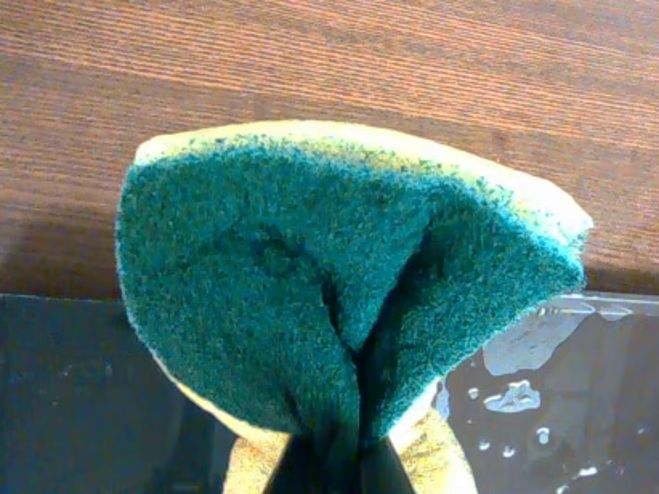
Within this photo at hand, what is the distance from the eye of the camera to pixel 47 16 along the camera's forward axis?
0.893 feet

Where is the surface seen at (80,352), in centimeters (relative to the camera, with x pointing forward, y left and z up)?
(28.1, 13.4, -5.7)

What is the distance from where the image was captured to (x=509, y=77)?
0.316 m

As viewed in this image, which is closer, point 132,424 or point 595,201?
point 132,424

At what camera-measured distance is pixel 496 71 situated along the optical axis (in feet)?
1.030

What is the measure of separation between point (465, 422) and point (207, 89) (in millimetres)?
250

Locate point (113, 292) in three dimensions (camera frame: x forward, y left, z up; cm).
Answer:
(28.5, 11.7, -2.5)

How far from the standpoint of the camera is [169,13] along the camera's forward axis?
0.282m

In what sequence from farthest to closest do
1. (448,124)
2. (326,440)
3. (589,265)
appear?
(589,265) → (448,124) → (326,440)

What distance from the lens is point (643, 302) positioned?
0.333 metres

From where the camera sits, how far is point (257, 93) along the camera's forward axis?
11.48 inches

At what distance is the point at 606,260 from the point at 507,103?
122mm

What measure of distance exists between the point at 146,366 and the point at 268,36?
0.637 ft

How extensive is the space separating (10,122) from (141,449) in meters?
0.188

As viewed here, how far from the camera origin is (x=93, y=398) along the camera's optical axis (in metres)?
0.284

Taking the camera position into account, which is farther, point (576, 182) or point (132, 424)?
point (576, 182)

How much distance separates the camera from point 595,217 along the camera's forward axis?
0.331 m

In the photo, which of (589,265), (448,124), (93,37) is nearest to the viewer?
(93,37)

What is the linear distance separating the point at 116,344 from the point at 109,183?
87 mm

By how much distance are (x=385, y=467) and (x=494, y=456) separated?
0.290 metres

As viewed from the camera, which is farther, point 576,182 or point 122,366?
point 576,182

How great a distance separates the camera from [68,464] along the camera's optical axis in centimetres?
28.4

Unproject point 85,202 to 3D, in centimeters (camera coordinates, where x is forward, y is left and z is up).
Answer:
(28.0, 12.9, 2.3)
